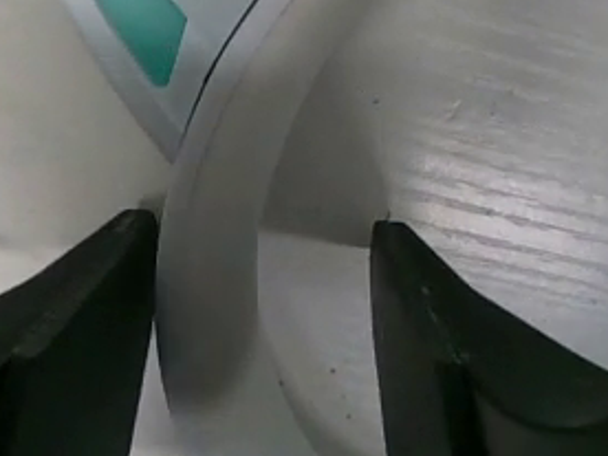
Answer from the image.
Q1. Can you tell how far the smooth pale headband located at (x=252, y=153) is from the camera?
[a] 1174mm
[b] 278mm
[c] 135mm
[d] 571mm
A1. [c] 135mm

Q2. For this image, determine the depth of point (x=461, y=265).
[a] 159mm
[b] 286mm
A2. [a] 159mm

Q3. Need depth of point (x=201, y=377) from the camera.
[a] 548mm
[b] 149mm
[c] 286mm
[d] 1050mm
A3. [b] 149mm

